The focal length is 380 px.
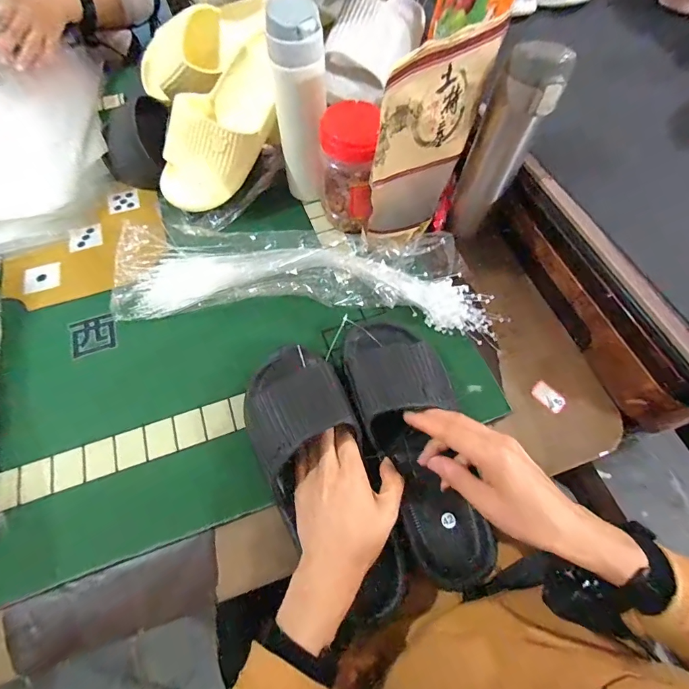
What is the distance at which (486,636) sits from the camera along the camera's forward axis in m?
0.305

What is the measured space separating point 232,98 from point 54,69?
409 mm

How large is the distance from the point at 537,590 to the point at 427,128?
17.44 inches

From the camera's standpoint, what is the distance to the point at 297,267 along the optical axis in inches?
19.09

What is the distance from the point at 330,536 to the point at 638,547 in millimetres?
242

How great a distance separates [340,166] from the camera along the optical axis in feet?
1.488

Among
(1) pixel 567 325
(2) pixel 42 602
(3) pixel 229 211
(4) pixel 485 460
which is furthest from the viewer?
(3) pixel 229 211

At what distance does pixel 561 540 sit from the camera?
0.289 meters

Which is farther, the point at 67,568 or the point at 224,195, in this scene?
the point at 224,195

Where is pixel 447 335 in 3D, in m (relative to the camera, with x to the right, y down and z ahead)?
(0.125, -0.011, 0.463)

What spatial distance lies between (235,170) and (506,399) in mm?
451

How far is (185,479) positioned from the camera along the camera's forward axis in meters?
0.391

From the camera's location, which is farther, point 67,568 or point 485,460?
point 67,568

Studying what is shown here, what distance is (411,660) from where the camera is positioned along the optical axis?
304 mm

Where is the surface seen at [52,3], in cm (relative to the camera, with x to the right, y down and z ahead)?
(-49.0, -57.4, 63.8)

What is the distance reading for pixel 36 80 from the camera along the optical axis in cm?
64.4

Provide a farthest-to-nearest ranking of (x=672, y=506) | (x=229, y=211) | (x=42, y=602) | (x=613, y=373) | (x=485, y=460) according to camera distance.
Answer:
1. (x=672, y=506)
2. (x=229, y=211)
3. (x=613, y=373)
4. (x=42, y=602)
5. (x=485, y=460)

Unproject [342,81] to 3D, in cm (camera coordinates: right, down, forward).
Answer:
(-0.2, -35.5, 51.3)

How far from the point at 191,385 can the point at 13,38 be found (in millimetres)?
675

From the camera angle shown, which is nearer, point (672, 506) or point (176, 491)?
point (176, 491)

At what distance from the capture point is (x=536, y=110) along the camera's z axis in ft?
1.239

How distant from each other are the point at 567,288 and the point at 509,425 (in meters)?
0.186

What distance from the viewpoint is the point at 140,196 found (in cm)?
58.2
